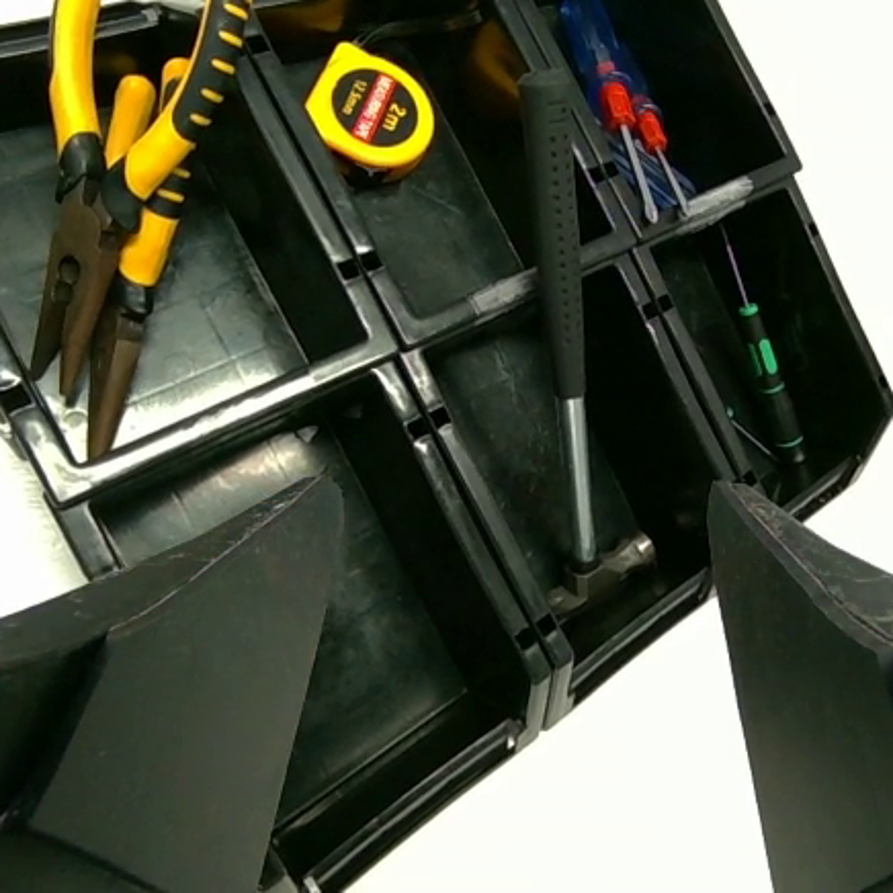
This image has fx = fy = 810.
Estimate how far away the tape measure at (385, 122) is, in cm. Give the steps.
Physical size ≈ 5.6 cm
Endpoints: (318, 78), (425, 149)
Apparent size = √((425 − 318)² + (149 − 78)²) = 128 px
Distance = focal length × physical size ÷ apparent size = 810 × 5.6 ÷ 128 = 35.4 cm
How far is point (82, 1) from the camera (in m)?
0.278
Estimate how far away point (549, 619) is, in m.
0.309
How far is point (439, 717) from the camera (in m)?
0.355
